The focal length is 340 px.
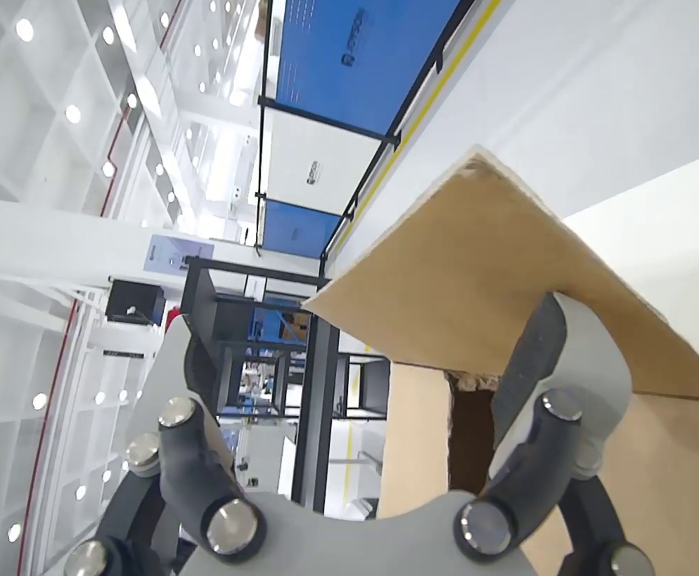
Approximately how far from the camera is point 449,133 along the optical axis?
6.614 ft

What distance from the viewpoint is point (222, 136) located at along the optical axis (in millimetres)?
5109

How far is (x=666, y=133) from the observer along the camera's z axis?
78.3 centimetres

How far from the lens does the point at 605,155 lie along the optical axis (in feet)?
3.150

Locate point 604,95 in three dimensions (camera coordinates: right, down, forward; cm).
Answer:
(81.6, -61.6, 98.2)

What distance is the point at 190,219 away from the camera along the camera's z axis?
17.076 ft

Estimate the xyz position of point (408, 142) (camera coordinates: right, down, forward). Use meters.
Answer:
(0.451, -1.140, 2.677)

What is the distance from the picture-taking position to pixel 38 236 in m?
3.697

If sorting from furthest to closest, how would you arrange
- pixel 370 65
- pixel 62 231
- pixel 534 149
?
pixel 62 231
pixel 370 65
pixel 534 149

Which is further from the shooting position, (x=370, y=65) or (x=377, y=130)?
(x=377, y=130)

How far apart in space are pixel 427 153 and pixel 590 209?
2144 mm

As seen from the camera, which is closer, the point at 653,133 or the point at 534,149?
the point at 653,133

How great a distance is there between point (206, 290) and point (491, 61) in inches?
70.83

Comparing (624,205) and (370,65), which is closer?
(624,205)

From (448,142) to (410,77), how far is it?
24.21 inches

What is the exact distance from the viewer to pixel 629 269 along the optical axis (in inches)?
11.10

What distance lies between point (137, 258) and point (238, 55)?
3.440 metres

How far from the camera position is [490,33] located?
5.612ft

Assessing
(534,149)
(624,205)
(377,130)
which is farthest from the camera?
(377,130)

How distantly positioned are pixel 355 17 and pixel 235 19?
445.6cm

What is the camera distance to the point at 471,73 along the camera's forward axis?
6.086 feet

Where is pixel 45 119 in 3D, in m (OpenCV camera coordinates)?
(-3.064, -1.678, 3.367)

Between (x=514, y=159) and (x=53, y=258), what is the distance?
4.588 meters
